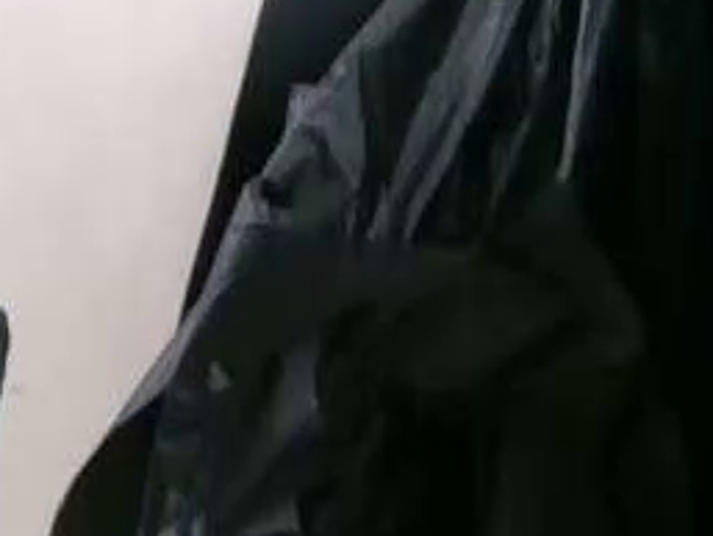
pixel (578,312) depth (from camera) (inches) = 13.3
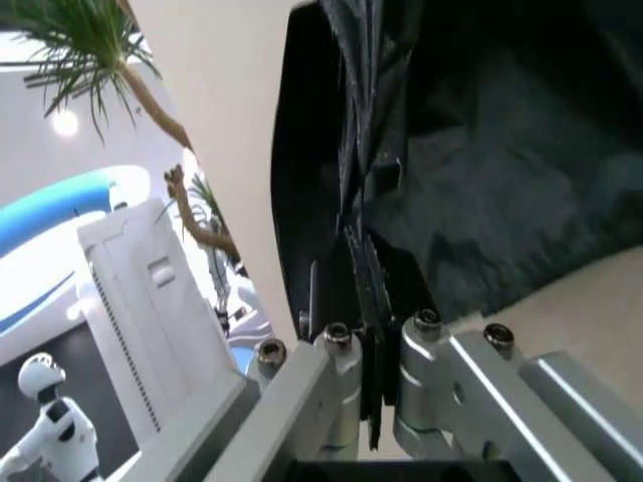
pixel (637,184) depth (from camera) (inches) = 9.2
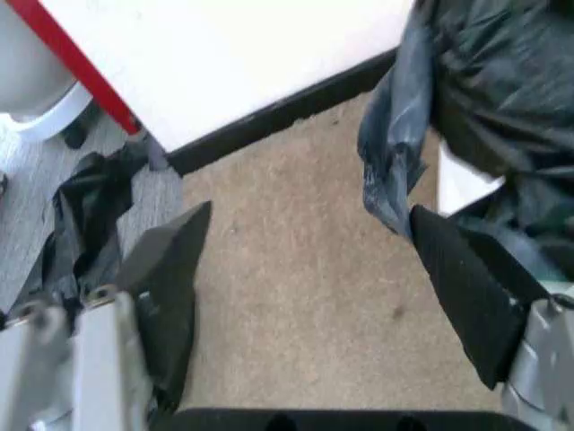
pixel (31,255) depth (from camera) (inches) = 26.8
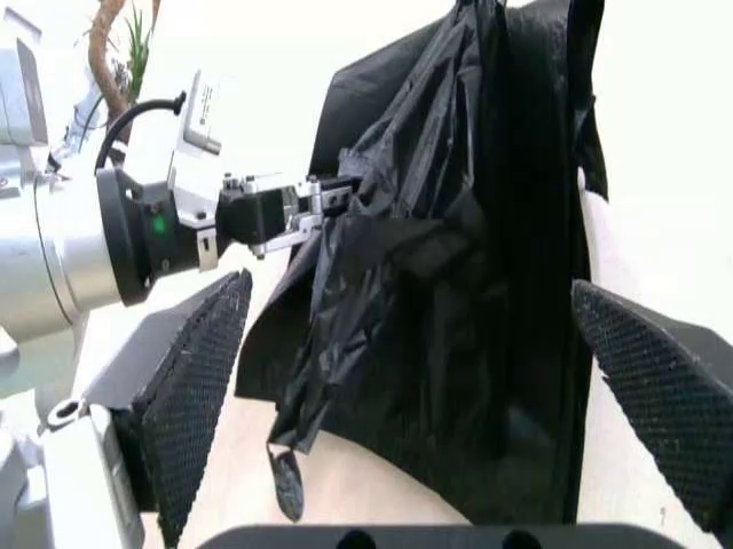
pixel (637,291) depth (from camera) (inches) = 12.8
